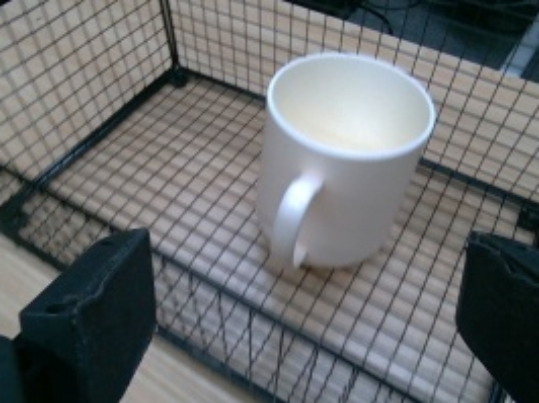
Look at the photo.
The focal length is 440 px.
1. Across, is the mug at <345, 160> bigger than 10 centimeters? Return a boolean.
False
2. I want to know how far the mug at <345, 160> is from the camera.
Roughly 18.9 centimeters.
